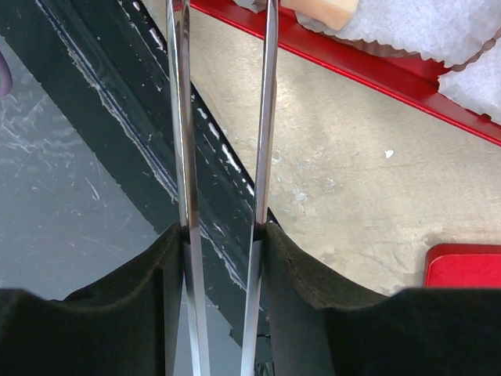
Along the direction of approach, how far does the tray seen at (402, 77) lie ahead of the tips?
A) 2.4 inches B) 1.6 inches
Answer: A) 2.4 inches
Relative to my fingertips, how far to the side is the tray seen at (402, 77)?
A) 3.4 inches to the left B) 3.4 inches to the right
Answer: B) 3.4 inches to the right
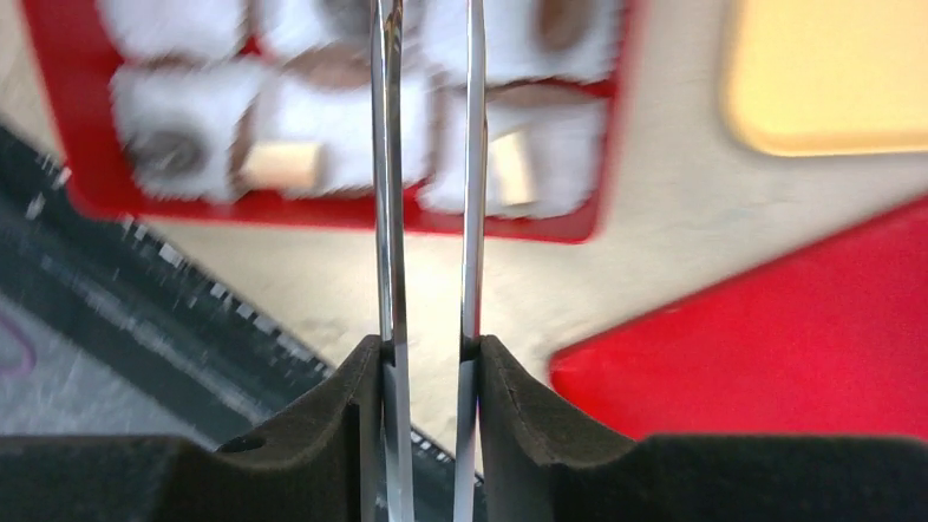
Along the direction of approach, how far does the red box seen at (74, 50) lie ahead of the tips?
A) 3.0 inches B) 5.9 inches
Answer: B) 5.9 inches
Relative to my fingertips, how far to the side is the red box seen at (74, 50)?
A) 6.5 inches to the left B) 6.5 inches to the right
Answer: A) 6.5 inches to the left
